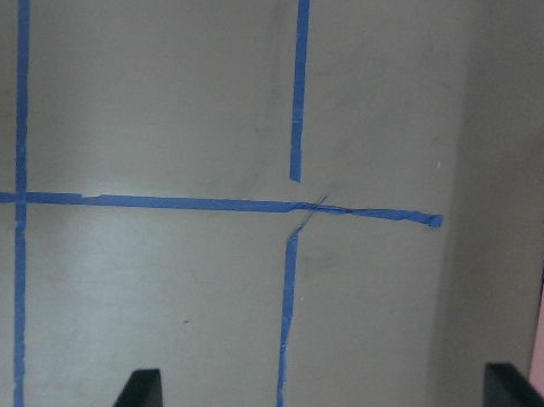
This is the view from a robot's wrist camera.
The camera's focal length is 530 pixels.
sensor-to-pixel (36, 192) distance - 47.0cm.
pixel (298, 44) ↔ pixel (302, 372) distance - 29.6cm.
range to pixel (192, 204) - 47.2cm.
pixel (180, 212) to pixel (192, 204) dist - 1.3cm.
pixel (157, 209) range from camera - 47.2cm.
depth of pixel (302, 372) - 49.1cm.
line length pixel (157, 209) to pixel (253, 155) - 9.8cm.
